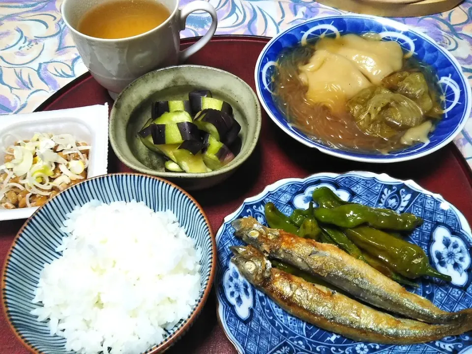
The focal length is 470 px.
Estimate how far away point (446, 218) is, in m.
0.305
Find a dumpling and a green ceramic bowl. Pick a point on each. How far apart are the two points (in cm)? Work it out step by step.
Dumpling: pixel (366, 55), depth ≈ 37.3 cm
Green ceramic bowl: pixel (178, 90), depth ≈ 34.8 cm
Gap in the image plane ≈ 15.0 cm
Depth gap = 37.3 - 34.8 = 2.5 cm
Straight-line distance = √(gap in the image plane² + depth gap²) = √(15.0² + 2.5²) = 15.2 cm
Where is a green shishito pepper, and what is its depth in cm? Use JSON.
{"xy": [367, 217], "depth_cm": 30.2}
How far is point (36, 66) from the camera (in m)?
0.418
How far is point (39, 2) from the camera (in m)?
0.471
